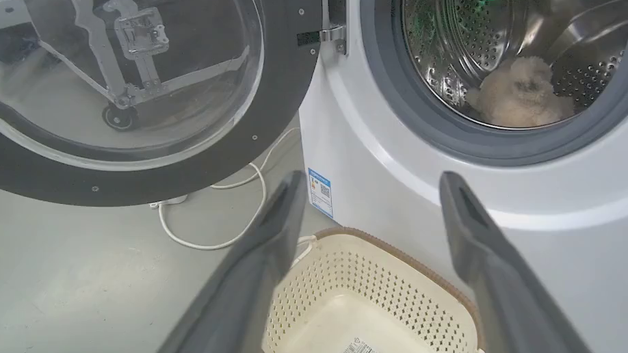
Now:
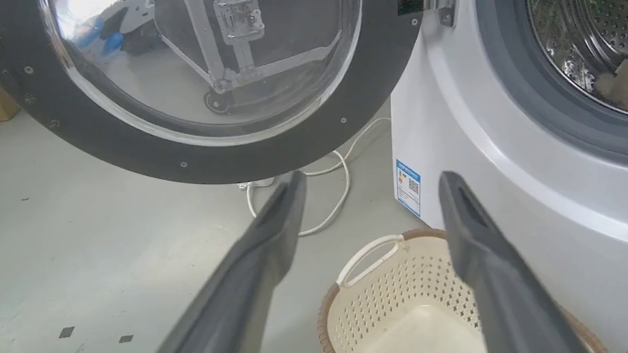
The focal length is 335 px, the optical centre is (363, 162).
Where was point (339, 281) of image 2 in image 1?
hidden
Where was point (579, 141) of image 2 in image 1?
[445, 147]
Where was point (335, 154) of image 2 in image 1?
[251, 166]
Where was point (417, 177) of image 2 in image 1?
[327, 183]
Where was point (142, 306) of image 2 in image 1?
[51, 339]
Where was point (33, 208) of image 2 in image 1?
out of view
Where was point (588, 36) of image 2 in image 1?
[461, 56]
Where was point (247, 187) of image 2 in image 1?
[159, 205]
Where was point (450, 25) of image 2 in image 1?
[344, 53]
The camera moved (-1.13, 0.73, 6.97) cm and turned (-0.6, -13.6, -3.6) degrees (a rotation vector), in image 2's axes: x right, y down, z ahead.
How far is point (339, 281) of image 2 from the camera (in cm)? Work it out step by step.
In image 1: hidden, so can't triangulate
Depth by eye: about 42.9 cm
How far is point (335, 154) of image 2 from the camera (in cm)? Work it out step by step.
In image 1: (251, 166)
Lens distortion: small
Without the rotation = (251, 166) rotated by (0.6, 13.6, 3.6) degrees = (334, 158)
Parallax in y = 158 - 154 = 4 px, too small to triangulate
Depth by eye: about 92.8 cm
